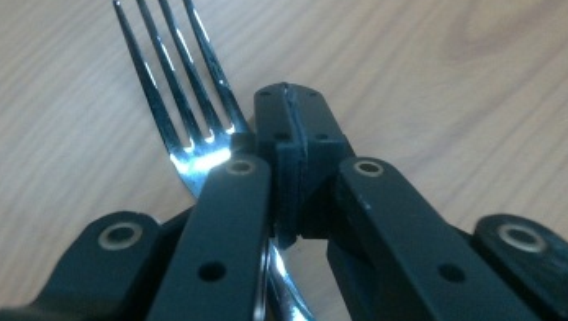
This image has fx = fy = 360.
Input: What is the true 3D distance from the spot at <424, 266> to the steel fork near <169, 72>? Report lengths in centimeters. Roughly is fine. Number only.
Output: 8
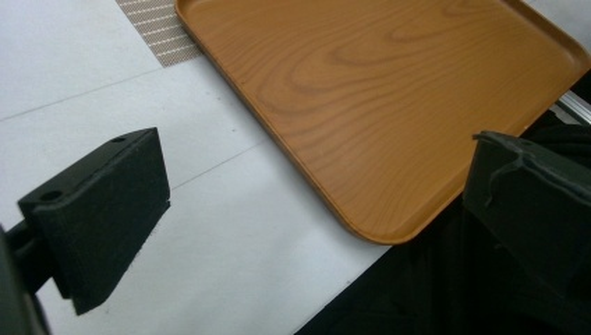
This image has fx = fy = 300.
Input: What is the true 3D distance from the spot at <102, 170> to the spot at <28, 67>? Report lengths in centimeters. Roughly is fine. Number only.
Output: 20
